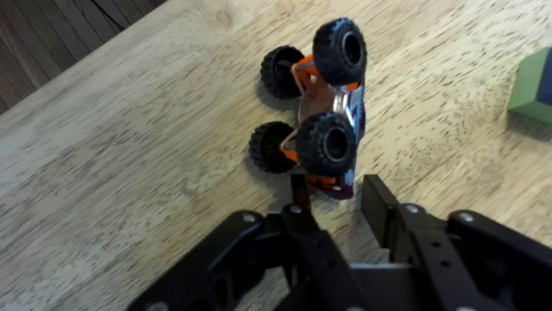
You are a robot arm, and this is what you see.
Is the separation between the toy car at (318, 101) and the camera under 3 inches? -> no
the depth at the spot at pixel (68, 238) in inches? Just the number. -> 6.8
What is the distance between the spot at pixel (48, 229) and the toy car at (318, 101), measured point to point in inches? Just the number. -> 6.3
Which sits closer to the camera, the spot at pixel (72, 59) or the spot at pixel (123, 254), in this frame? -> spot at pixel (123, 254)
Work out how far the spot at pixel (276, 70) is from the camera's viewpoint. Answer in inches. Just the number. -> 6.5
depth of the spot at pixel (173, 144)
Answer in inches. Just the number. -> 7.0
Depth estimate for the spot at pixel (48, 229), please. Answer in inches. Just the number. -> 6.8
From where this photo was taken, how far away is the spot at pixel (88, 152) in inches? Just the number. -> 6.9
